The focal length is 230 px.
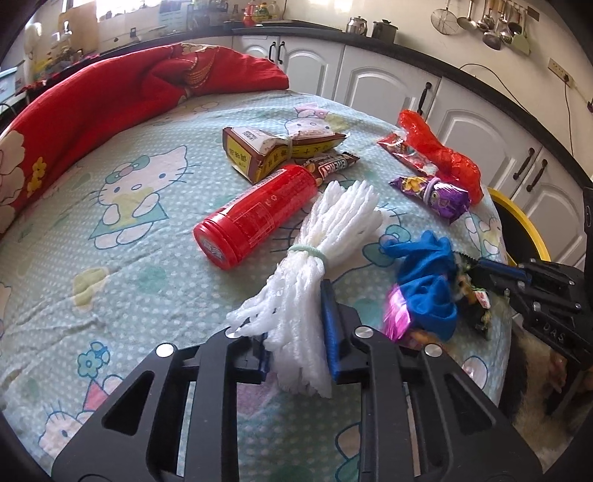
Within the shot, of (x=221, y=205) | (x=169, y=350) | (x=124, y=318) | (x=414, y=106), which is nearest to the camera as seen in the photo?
(x=169, y=350)

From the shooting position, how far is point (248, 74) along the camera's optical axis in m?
0.34

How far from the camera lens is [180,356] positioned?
2.61 inches

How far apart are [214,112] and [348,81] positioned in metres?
0.70

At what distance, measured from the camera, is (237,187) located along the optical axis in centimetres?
17.9

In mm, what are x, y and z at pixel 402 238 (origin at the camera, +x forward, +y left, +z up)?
(167, -84, -2)

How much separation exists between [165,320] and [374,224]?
0.465 ft

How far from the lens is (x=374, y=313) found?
0.12m

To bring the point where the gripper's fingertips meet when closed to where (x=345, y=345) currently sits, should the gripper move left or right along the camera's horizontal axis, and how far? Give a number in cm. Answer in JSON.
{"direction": "right", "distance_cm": 1.8}

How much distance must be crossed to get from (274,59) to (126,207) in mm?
1142

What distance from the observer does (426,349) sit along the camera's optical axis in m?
0.07

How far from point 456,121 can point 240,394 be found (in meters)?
0.81

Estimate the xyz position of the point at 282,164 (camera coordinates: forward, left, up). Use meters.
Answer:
(0.202, 0.012, 0.066)

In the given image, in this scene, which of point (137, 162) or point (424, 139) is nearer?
point (137, 162)

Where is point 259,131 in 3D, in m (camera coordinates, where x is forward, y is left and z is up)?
(0.184, 0.032, 0.092)

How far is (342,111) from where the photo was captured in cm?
34.2

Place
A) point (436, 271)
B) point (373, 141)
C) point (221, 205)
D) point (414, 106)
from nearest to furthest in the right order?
point (436, 271) < point (221, 205) < point (373, 141) < point (414, 106)

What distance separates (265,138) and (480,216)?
0.854ft

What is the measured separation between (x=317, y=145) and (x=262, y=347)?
18.7 centimetres

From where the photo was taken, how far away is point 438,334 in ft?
0.33

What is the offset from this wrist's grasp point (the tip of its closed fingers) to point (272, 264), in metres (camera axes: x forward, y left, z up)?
(0.007, 0.014, 0.018)

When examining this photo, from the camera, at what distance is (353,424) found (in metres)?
0.08

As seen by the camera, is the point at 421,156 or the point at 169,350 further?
the point at 421,156

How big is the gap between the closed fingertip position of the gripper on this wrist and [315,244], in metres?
0.03

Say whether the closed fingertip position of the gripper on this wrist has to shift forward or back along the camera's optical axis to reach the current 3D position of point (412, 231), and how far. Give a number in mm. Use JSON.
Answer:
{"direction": "forward", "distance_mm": 44}

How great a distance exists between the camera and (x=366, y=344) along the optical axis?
72mm
